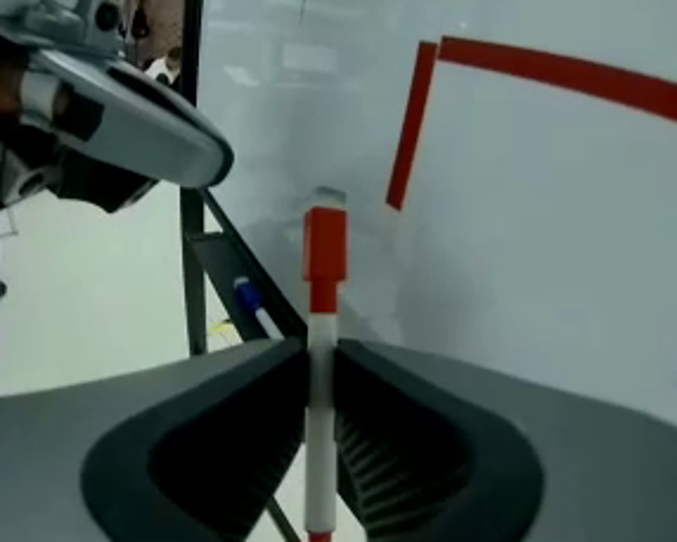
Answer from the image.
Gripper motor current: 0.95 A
camera to pixel (x=69, y=249) distance pls
Answer:
50 in
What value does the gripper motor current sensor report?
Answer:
The gripper motor current is reported as 0.95 A.
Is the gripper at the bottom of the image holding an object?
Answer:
Yes, it is.
The whiteboard marker at pixel (x=325, y=268) is how far from the camera?
Answer:
5 in
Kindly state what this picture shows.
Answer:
The picture shows a gripper holding a red-capped marker in front of a white board marked with red strips.
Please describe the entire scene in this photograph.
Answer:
A gripper with dark, ridged fingers holds a white marker with a red cap in front of a glossy white board bearing red strips. A marker with a blue cap rests on a dark ledge along the edge of the board. Part of a grey and black mechanical device appears at the upper left, with a pale floor beneath it.
